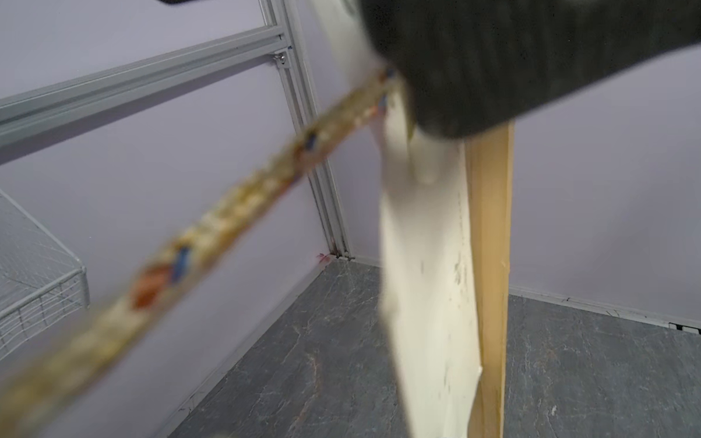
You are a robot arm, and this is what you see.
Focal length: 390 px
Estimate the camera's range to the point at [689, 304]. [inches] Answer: 20.3 in
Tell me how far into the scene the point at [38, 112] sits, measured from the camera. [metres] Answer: 0.446 m
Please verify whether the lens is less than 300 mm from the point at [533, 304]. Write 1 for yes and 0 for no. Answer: 0
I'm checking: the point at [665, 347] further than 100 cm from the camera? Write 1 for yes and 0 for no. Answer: 0
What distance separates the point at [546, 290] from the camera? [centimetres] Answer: 63.0 cm
